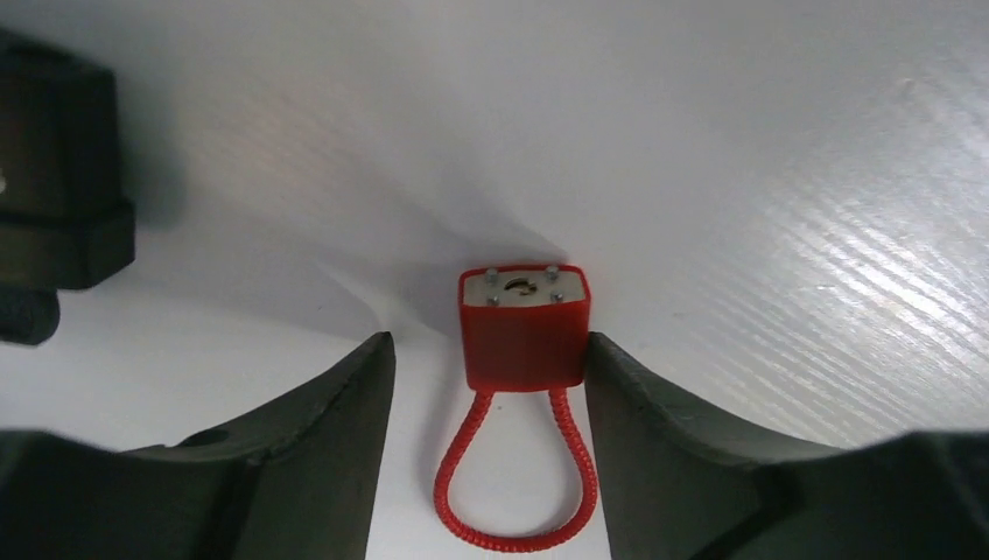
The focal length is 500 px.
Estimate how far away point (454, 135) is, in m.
0.12
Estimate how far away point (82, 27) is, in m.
0.11
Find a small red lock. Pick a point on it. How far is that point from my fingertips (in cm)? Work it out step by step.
Where the fingertips would meet: at (489, 341), depth: about 14.9 cm
Small red lock: at (524, 300), depth: about 12.6 cm
Ahead = object depth - fingertip depth = 12.6 - 14.9 = -2.3 cm
Right of the fingertips: about 0.9 cm
Down from the fingertips: about -1.3 cm
Straight-line distance = sqrt(ahead^2 + right^2 + down^2) = sqrt((-2.3)^2 + 0.9^2 + (-1.3)^2) = 2.8 cm
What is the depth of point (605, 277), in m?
0.14
